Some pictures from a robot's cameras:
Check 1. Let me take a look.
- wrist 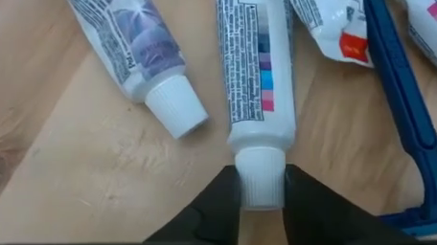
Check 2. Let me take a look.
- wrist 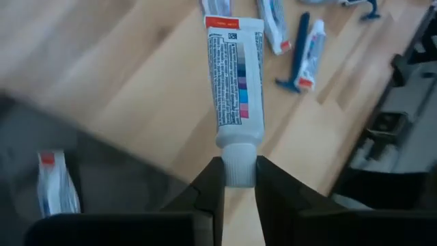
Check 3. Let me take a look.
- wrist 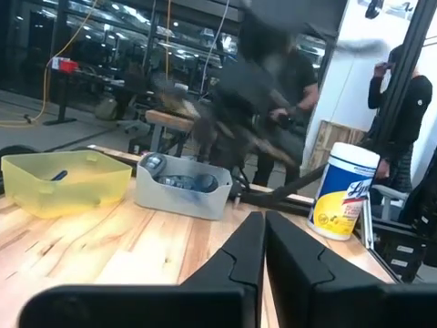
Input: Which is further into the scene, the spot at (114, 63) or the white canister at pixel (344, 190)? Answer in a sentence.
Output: The spot at (114, 63) is further.
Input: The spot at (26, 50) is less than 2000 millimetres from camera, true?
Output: No.
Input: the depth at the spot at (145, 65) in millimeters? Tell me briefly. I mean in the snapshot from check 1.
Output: Maybe 112 millimetres.
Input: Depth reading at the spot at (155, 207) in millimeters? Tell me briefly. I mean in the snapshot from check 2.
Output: Somewhere near 246 millimetres.
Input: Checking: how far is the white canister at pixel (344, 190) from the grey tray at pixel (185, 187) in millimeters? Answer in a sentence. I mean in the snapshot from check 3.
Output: I'd say 355 millimetres.
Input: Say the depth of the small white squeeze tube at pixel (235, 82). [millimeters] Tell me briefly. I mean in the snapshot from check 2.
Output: Approximately 132 millimetres.
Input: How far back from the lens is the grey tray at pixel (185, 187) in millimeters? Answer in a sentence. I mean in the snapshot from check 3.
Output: The grey tray at pixel (185, 187) sits about 650 millimetres away.
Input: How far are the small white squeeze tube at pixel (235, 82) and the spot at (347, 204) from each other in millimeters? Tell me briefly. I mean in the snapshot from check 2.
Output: Around 351 millimetres, point to point.
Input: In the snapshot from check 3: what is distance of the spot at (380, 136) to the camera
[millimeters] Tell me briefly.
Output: 716 millimetres, roughly.
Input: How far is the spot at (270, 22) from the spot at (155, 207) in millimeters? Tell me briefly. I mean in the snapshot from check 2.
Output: Around 270 millimetres.
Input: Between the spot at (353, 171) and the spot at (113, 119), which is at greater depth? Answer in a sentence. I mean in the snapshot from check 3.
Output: The spot at (113, 119) is further.
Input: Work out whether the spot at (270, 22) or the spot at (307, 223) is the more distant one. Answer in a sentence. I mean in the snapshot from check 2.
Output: The spot at (270, 22) is the more distant one.
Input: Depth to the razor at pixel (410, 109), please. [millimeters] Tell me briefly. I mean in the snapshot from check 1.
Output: Estimated at 116 millimetres.
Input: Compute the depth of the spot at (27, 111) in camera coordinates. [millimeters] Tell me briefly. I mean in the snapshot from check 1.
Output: About 126 millimetres.
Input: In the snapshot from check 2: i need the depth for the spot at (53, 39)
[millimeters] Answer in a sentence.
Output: That's 204 millimetres.
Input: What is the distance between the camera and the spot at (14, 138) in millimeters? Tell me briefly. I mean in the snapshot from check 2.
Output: Around 193 millimetres.
